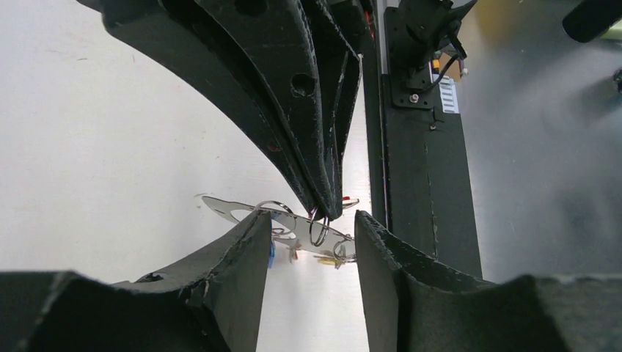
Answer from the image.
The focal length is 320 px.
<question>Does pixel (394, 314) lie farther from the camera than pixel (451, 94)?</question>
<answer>no</answer>
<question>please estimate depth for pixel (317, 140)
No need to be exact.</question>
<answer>about 12 cm</answer>
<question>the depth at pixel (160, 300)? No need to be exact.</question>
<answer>about 4 cm</answer>
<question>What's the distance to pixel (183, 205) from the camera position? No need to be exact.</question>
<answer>about 41 cm</answer>
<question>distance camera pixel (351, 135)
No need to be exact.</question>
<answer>about 47 cm</answer>
